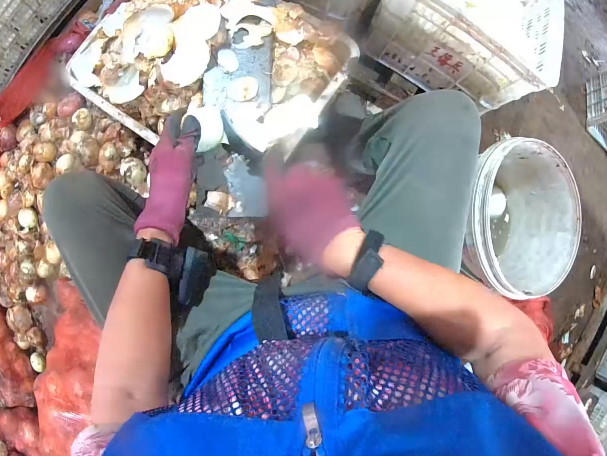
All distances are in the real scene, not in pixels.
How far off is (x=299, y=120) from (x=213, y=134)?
0.14 meters

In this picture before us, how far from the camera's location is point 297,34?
47.2cm

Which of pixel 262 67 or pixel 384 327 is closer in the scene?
pixel 384 327

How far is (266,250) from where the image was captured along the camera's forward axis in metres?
0.75

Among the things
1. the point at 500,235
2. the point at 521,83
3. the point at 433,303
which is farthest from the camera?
the point at 500,235

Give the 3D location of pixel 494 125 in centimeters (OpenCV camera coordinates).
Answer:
(60.4, -32.8, 80.0)

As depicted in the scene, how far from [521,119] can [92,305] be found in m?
1.20

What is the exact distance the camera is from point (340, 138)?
0.73 m

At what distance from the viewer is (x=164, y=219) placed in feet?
1.05

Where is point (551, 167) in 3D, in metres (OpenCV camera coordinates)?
(0.522, -0.131, 0.483)

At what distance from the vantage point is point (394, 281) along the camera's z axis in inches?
11.59

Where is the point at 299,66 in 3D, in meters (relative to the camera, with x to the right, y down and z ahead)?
(-0.008, -0.260, 0.449)

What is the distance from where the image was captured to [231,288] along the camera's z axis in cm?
38.8

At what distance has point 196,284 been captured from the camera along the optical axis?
0.36 m

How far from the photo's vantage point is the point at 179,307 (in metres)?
0.34

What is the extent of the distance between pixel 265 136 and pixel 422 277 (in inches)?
11.64

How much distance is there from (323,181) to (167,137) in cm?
43.8

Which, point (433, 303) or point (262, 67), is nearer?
point (433, 303)

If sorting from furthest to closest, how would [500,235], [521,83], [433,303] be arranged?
[500,235], [521,83], [433,303]

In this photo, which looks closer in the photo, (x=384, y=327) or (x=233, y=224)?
(x=384, y=327)

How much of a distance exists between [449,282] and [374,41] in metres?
0.53

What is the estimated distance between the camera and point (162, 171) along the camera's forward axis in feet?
1.08

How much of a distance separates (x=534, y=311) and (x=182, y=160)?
3.346ft
